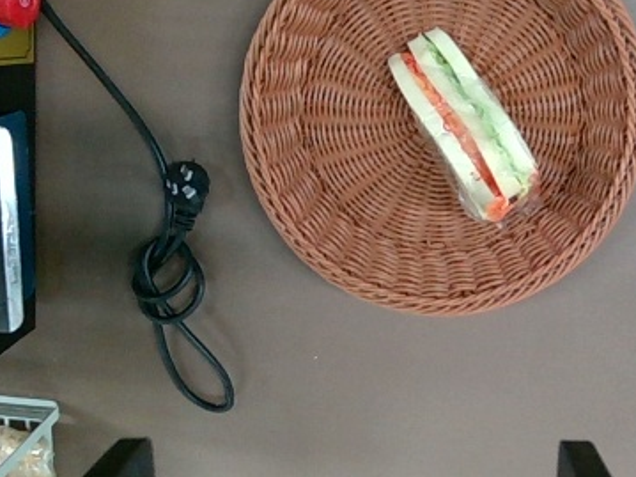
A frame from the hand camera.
How far does the TCP still need to travel forward to reach the level of the basket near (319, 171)? A rough figure will do. -> 40 cm
How far are the fingers' ends from the sandwich? A rough figure will do. -> 32 cm
Looking at the image, how far left or right of the fingertips is the basket? A rough figure will do. -> left by 6 cm
Vertically, in the tool's frame, how far is it from the tool tip's line to the basket? A rough figure will do. -> up by 4 cm
